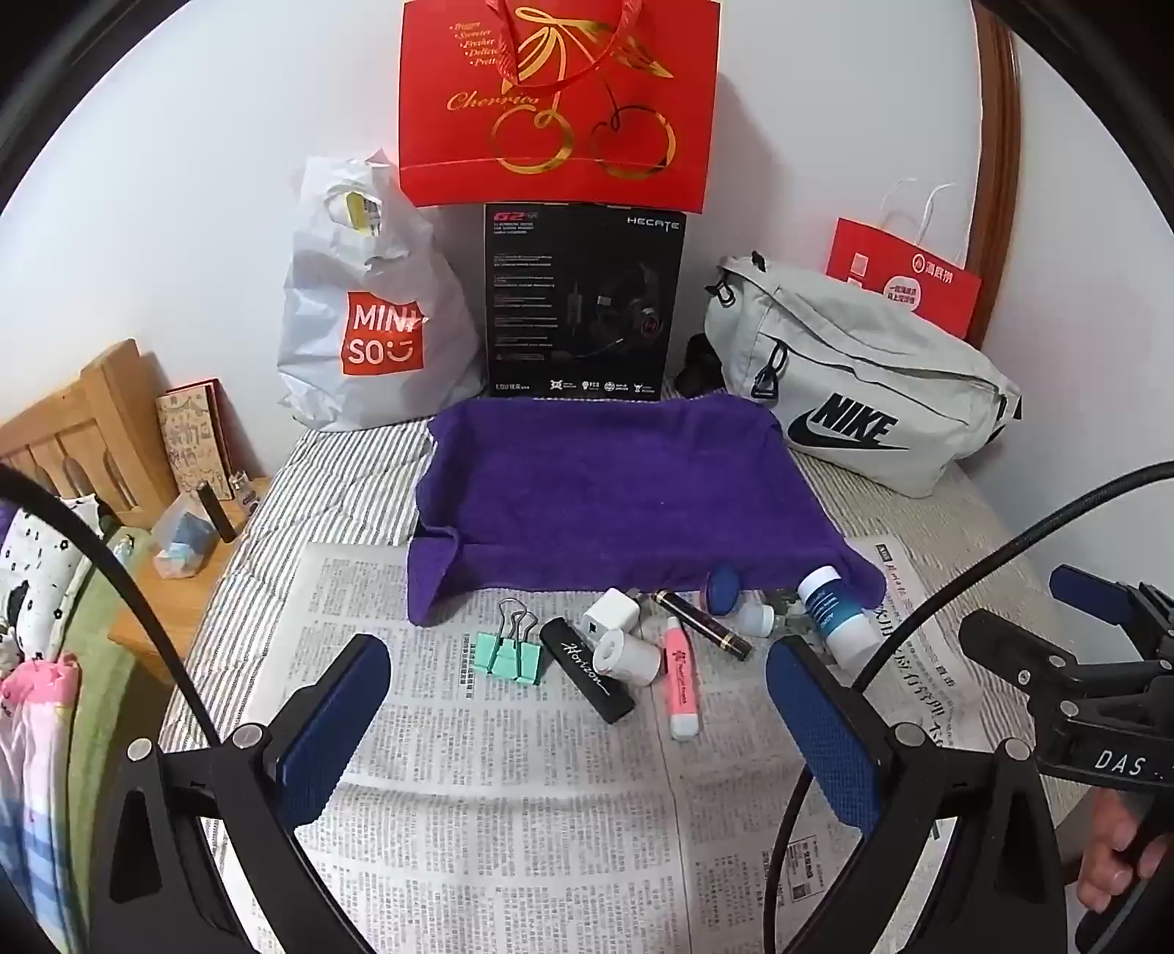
| the purple towel seen at (532, 494) distance to camera | 395 mm |
| the white roll seen at (621, 657) width (real) | 27 mm |
| length of the white roll seen at (621, 657) | 41 mm |
| depth of the pink tube | 278 mm |
| the pink tube seen at (679, 654) to the purple towel seen at (532, 494) dist | 191 mm |
